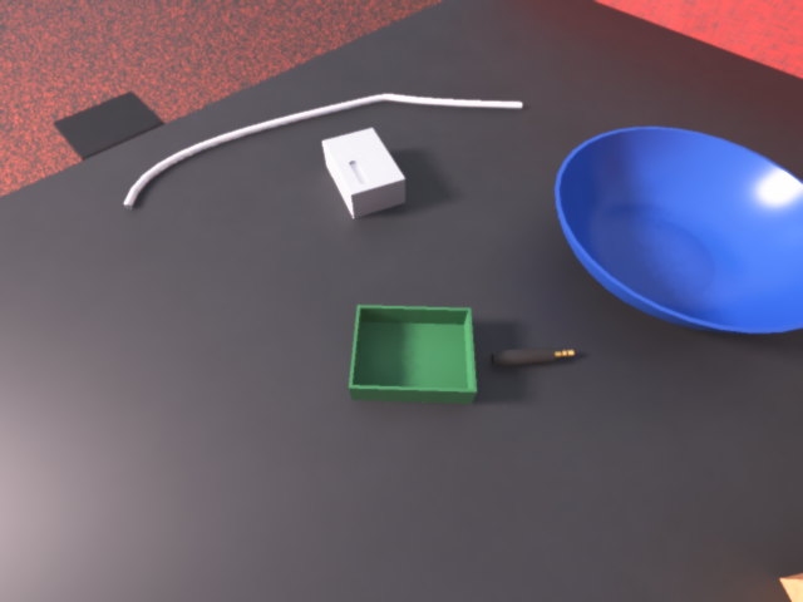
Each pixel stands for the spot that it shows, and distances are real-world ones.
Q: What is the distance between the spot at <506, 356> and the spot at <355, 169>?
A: 19 cm
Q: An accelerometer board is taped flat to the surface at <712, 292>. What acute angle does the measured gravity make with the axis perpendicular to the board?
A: 8 deg
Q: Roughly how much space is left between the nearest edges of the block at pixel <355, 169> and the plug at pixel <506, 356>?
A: 15 cm
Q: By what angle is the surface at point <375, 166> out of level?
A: 0 deg
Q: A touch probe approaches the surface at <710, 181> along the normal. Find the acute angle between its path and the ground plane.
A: 41 deg
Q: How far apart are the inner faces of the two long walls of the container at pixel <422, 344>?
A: 5 cm
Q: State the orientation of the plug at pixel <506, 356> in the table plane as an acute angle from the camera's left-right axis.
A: 5 deg
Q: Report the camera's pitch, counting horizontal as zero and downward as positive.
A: 57 deg
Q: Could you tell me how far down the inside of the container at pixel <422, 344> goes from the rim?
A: 2 cm
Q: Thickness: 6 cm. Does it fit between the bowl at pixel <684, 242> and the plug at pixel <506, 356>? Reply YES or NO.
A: NO
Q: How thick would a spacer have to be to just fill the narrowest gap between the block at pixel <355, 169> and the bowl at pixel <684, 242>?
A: 11 cm
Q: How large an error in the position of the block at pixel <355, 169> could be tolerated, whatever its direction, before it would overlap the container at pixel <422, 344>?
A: 10 cm
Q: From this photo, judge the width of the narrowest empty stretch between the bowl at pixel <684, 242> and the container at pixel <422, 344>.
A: 8 cm
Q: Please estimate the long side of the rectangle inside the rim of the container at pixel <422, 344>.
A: 7 cm
